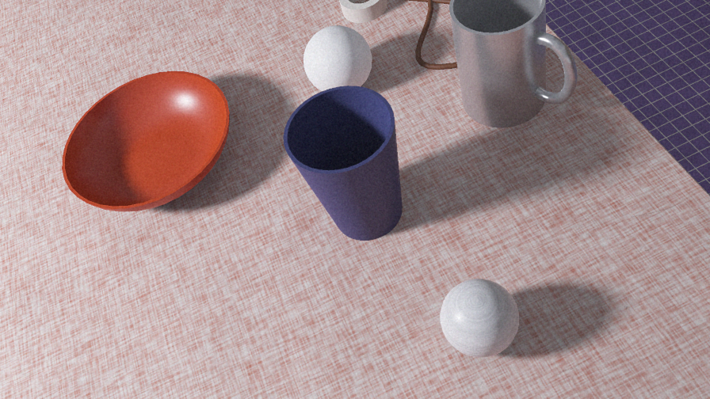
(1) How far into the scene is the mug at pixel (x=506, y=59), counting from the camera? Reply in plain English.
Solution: About 58.7 centimeters.
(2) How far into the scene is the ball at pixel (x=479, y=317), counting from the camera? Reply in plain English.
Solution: About 49.6 centimeters.
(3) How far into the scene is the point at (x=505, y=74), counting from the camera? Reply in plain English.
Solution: About 60.0 centimeters.
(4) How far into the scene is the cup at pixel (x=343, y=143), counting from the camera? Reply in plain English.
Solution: About 60.9 centimeters.
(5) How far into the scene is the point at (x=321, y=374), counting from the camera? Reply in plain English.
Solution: About 55.5 centimeters.
